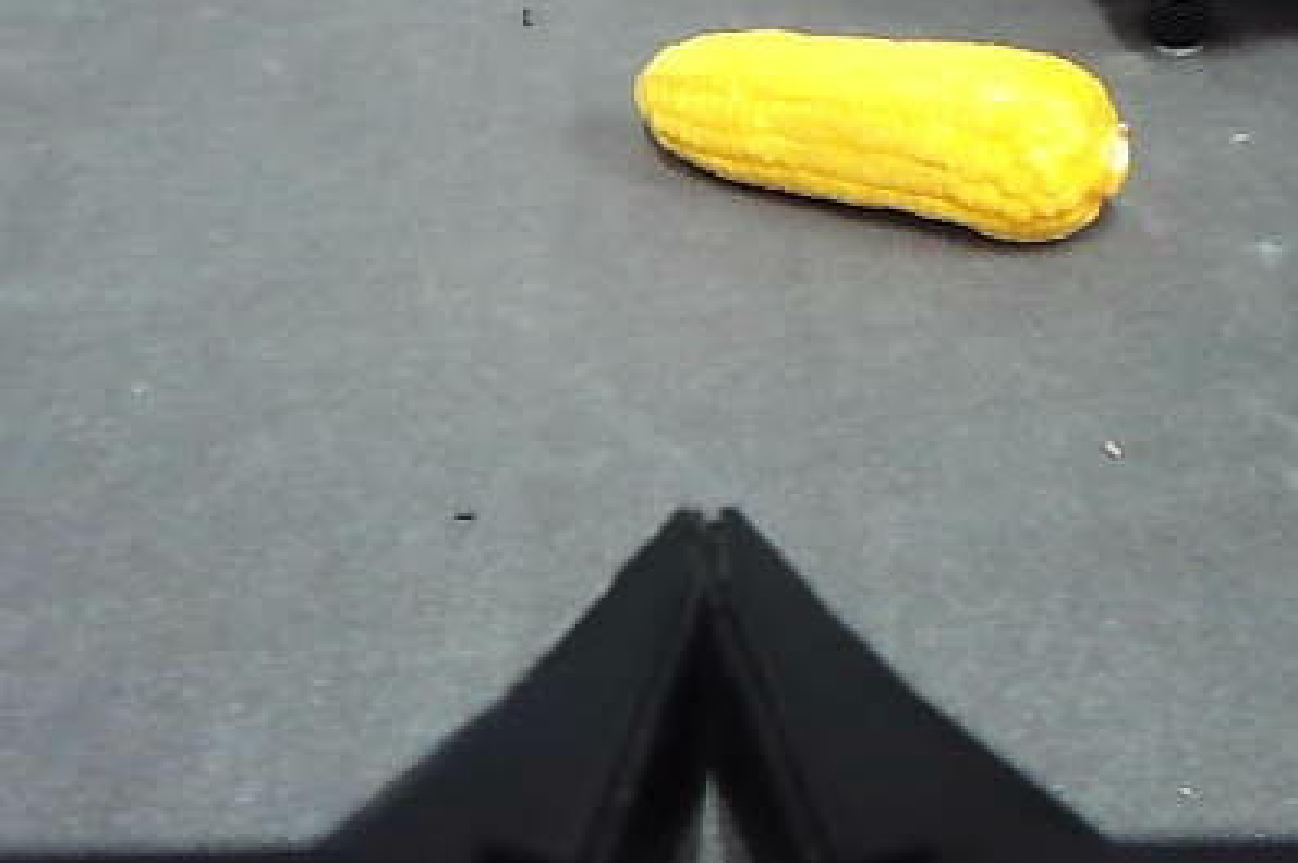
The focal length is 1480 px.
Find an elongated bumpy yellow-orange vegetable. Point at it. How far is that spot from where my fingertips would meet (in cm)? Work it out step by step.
Where the fingertips would meet: pixel (716, 617), depth ≈ 12.3 cm
Elongated bumpy yellow-orange vegetable: pixel (1002, 142), depth ≈ 34.3 cm
Forward = object depth - fingertip depth = 34.3 - 12.3 = 22.0 cm
Right of the fingertips ≈ 6.8 cm
Down from the fingertips ≈ -5.7 cm
Straight-line distance = sqrt(forward^2 + right^2 + down^2) = sqrt(22.0^2 + 6.8^2 + (-5.7)^2) = 23.7 cm
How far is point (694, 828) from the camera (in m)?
0.116
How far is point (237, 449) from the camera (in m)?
0.325
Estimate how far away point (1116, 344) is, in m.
0.329
